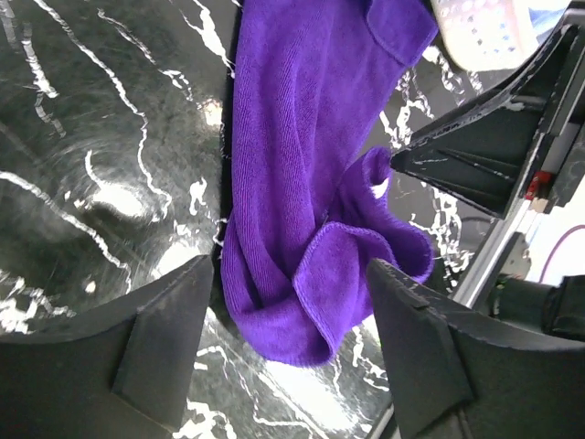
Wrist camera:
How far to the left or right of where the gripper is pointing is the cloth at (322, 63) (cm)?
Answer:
2.1 centimeters to the right
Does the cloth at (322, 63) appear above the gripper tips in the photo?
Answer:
yes
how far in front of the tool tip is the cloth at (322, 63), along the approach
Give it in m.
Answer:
0.174 meters
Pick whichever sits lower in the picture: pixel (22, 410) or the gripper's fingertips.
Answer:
pixel (22, 410)
